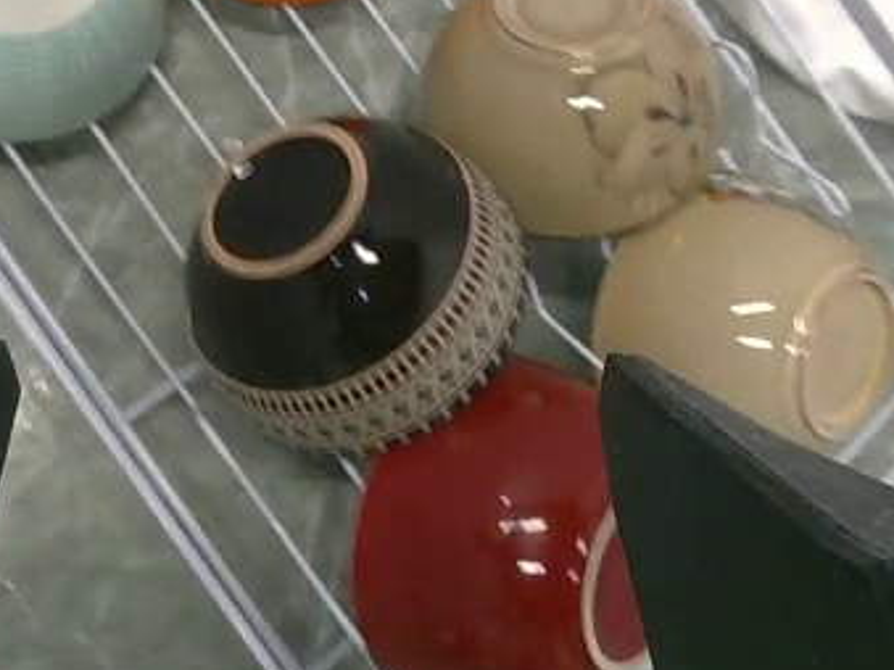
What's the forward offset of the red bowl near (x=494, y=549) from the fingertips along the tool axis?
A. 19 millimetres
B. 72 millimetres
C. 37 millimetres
C. 37 millimetres
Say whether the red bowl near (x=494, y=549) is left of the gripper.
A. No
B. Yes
A. No
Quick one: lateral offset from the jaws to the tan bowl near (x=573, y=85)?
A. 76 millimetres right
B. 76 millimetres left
A. 76 millimetres right
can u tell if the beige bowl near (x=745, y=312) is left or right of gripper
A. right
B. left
A. right
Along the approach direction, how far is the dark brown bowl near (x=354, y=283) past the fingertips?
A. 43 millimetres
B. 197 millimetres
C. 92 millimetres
C. 92 millimetres
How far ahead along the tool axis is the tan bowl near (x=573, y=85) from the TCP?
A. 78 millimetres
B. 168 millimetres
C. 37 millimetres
B. 168 millimetres
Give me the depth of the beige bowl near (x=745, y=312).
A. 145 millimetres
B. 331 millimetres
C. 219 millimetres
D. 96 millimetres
B. 331 millimetres
